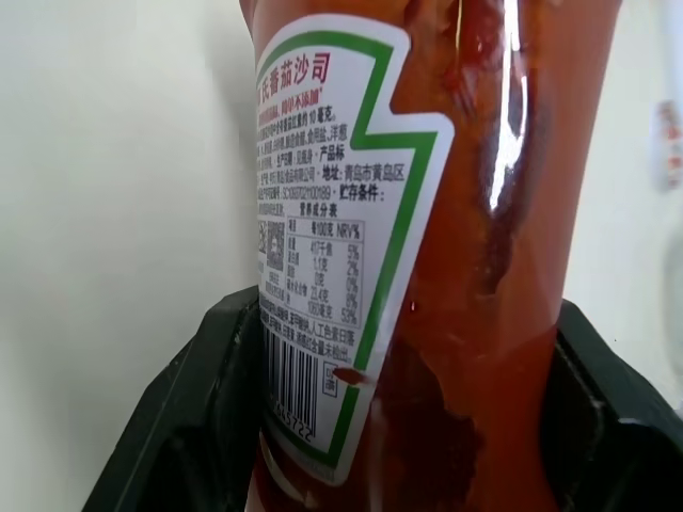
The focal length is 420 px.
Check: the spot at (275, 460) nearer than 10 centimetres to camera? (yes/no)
Yes
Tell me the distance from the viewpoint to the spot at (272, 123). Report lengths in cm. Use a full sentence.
Relative to the camera, the spot at (272, 123) sits at a depth of 7.0 centimetres.
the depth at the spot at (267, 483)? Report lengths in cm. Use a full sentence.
The spot at (267, 483) is at a depth of 7.5 centimetres.
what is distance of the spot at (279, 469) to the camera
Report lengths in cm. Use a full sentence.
The distance from the camera to the spot at (279, 469) is 7.3 centimetres.
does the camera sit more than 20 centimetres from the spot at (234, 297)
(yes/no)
No
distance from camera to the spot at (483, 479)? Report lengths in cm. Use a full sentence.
Looking through the camera, the spot at (483, 479) is about 6.1 centimetres away.
